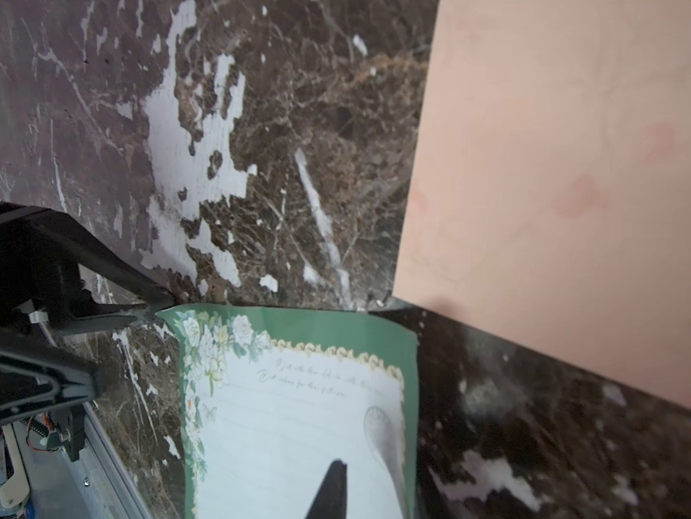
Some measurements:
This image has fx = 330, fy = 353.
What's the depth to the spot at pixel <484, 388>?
approx. 8.4 centimetres
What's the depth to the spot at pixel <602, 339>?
approx. 6.5 centimetres
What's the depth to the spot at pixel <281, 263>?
approx. 13.2 centimetres
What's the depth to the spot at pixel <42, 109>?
approx. 31.8 centimetres
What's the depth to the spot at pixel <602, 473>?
approx. 6.8 centimetres
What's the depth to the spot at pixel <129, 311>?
approx. 19.4 centimetres
